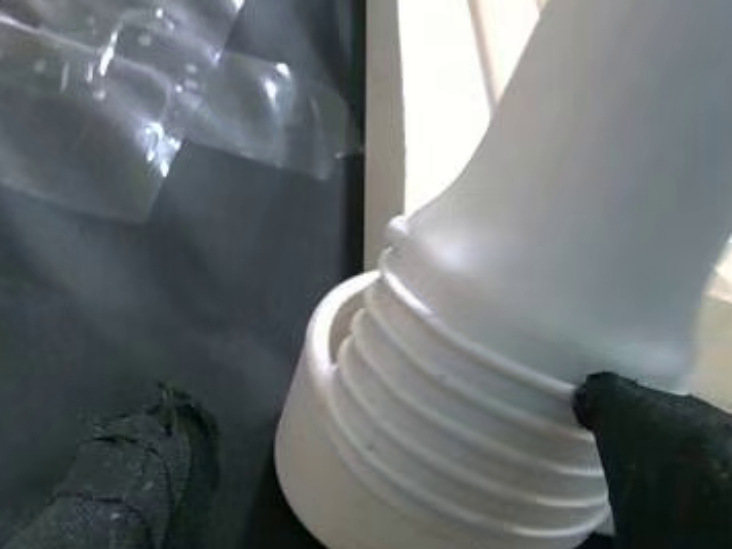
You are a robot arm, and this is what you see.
Operator: The spot at (313, 467) and the spot at (414, 286): distance? Give it in m. Leave out the unit.
Robot: 0.040
Operator: Between the spot at (650, 457) and the spot at (385, 200), how far is it? Give it in m. Leave out the unit.
Robot: 0.134
Operator: From the camera's point of view, is the spot at (126, 490) more than 0.03m away? Reply YES or NO.
Robot: YES
Operator: Less than 0.4m from the camera: is that where the spot at (77, 75) is? Reply YES or NO.
Robot: YES
Operator: Tell me the distance between the camera and the spot at (650, 457). Give it in m. Leave out the unit.
Robot: 0.086
